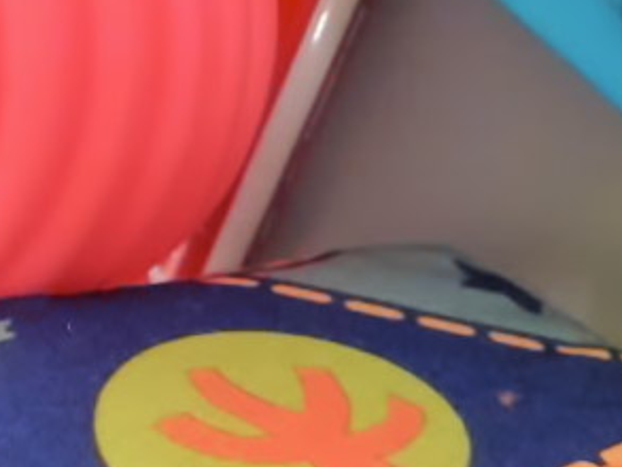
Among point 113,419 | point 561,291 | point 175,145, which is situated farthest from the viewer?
point 561,291

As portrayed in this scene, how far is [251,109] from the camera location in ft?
0.429

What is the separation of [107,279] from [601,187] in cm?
8.4

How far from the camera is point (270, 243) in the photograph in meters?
0.180

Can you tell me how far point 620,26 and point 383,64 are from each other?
0.058 m

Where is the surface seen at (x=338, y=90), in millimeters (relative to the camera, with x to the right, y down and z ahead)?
(4, -23, 172)

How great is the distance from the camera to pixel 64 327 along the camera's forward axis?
0.111 meters

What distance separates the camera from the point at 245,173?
0.537 feet

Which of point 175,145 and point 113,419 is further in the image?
point 175,145

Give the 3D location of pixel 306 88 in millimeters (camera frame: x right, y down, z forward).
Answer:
(-1, -22, 162)

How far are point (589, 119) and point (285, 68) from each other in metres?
0.050

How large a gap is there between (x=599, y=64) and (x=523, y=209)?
5.9 cm

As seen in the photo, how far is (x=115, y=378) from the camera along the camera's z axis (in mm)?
103

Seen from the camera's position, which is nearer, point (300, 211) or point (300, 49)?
point (300, 49)

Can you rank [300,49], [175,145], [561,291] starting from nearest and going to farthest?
[175,145], [300,49], [561,291]

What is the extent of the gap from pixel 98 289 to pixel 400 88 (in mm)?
67

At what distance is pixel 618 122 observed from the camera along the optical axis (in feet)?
0.554

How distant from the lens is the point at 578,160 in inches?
6.74

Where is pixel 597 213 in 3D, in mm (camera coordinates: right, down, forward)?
(47, -3, 173)

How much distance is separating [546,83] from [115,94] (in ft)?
0.260

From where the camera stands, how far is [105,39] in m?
0.110

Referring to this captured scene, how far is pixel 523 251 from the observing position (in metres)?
0.177
